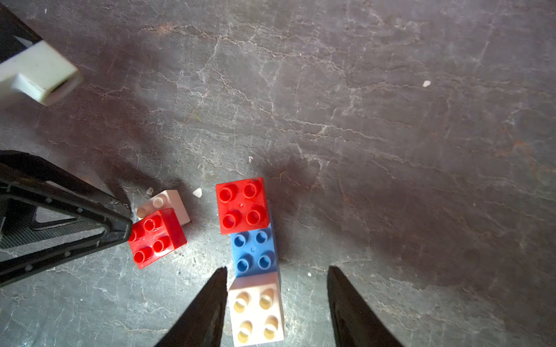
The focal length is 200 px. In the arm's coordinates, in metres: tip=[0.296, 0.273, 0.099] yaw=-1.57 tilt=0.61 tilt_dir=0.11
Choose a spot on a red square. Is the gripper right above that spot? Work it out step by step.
Red square: pixel (242, 206)
Going straight down, the gripper lands at: (282, 243)
Offset right in the image ≈ -0.025 m
Offset up in the image ≈ 0.033 m
Image right, in the arm's axes = (cos(yaw), sin(yaw)) = (cos(-1.57), sin(-1.57)) = (0.001, -1.000)
Image up, in the arm's axes = (-sin(yaw), cos(yaw)) = (1.000, 0.001)
Move = offset right × image right + offset up × image up = -0.025 × (0.001, -1.000) + 0.033 × (1.000, 0.001) = (0.033, 0.025) m
New position = tip + move = (0.296, 0.273) + (0.033, 0.025) = (0.329, 0.298) m
Distance to move = √(0.033² + 0.025²) = 0.041 m
Lined up (within 0.02 m)? 0.041 ≥ 0.02, so no
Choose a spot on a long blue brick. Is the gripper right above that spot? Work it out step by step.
Long blue brick: pixel (254, 250)
Going straight down, the gripper lands at: (282, 243)
Offset right in the image ≈ -0.020 m
Offset up in the image ≈ 0.003 m
Image right, in the arm's axes = (cos(yaw), sin(yaw)) = (cos(-1.57), sin(-1.57)) = (0.001, -1.000)
Image up, in the arm's axes = (-sin(yaw), cos(yaw)) = (1.000, 0.001)
Move = offset right × image right + offset up × image up = -0.020 × (0.001, -1.000) + 0.003 × (1.000, 0.001) = (0.003, 0.020) m
New position = tip + move = (0.296, 0.273) + (0.003, 0.020) = (0.299, 0.293) m
Distance to move = √(0.003² + 0.020²) = 0.02022 m
Lined up (within 0.02 m)? 0.02022 ≥ 0.02, so no
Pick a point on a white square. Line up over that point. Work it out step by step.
White square: pixel (257, 310)
Going straight down, the gripper lands at: (282, 243)
Offset right in the image ≈ -0.014 m
Offset up in the image ≈ -0.027 m
Image right, in the arm's axes = (cos(yaw), sin(yaw)) = (cos(-1.57), sin(-1.57)) = (0.001, -1.000)
Image up, in the arm's axes = (-sin(yaw), cos(yaw)) = (1.000, 0.001)
Move = offset right × image right + offset up × image up = -0.014 × (0.001, -1.000) + (-0.027) × (1.000, 0.001) = (-0.027, 0.014) m
New position = tip + move = (0.296, 0.273) + (-0.027, 0.014) = (0.269, 0.287) m
Distance to move = √((-0.027)² + 0.014²) = 0.030 m
Lined up already (within 0.02 m)? 0.030 ≥ 0.02, so no
